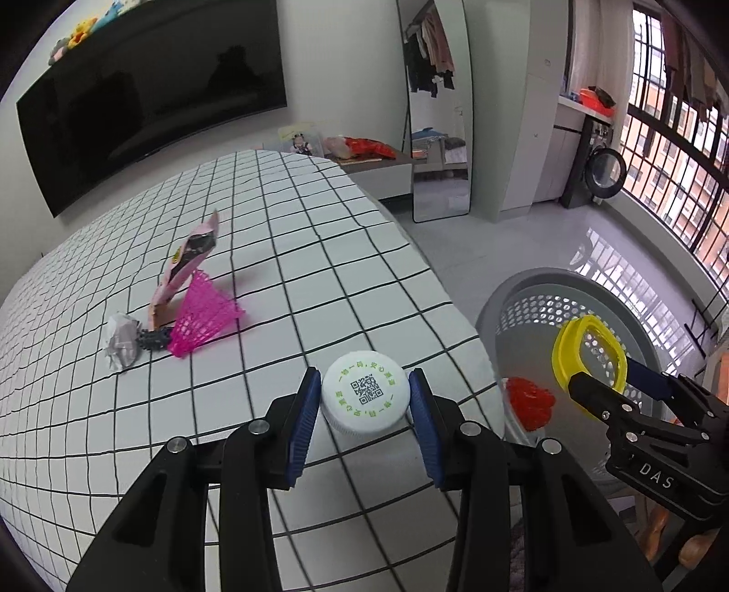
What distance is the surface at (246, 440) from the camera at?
0.068m
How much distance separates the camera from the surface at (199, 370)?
0.186m
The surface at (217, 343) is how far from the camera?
0.202m
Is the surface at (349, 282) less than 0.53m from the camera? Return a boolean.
true
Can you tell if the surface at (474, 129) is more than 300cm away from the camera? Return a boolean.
false
